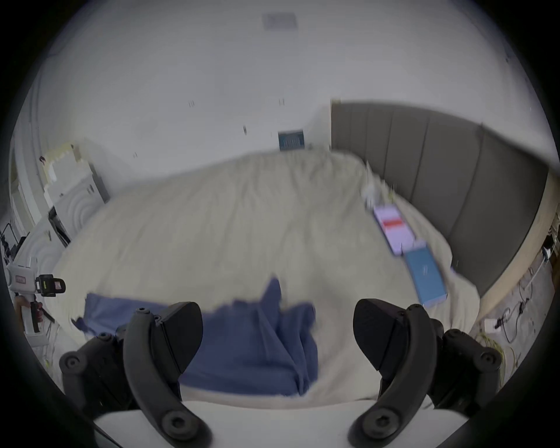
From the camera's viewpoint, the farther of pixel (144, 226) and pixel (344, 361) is pixel (144, 226).
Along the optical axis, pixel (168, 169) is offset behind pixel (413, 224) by 74.9 cm.
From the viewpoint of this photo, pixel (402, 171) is 39.4 cm away.
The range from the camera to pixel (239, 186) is 63.7 cm.
